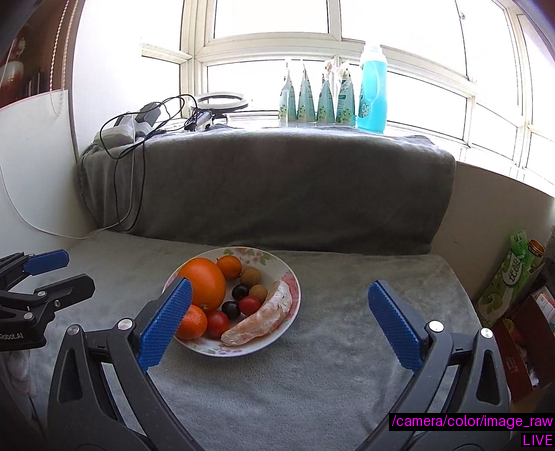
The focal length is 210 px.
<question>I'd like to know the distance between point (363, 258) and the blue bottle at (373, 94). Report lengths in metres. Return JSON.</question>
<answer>{"estimate_m": 0.476}</answer>
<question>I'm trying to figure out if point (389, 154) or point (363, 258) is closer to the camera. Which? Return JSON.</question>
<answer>{"estimate": "point (389, 154)"}</answer>
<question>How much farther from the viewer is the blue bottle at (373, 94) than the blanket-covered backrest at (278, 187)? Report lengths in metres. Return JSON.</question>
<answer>{"estimate_m": 0.160}</answer>
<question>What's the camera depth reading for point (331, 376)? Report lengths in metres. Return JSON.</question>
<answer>{"estimate_m": 0.175}</answer>
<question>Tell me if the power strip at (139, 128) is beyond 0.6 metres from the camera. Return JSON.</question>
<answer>{"estimate": false}</answer>
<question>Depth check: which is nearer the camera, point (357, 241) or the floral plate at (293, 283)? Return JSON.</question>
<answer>{"estimate": "floral plate at (293, 283)"}</answer>
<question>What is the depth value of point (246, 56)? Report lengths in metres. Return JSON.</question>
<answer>{"estimate_m": 0.827}</answer>
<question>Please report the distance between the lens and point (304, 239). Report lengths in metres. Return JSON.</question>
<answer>{"estimate_m": 0.377}</answer>
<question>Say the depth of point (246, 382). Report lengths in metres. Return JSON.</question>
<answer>{"estimate_m": 0.172}</answer>
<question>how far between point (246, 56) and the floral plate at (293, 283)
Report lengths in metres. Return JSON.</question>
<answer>{"estimate_m": 1.066}</answer>
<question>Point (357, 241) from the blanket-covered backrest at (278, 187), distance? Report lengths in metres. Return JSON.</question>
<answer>{"estimate_m": 0.171}</answer>
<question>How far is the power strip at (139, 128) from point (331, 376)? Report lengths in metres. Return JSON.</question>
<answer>{"estimate_m": 0.567}</answer>
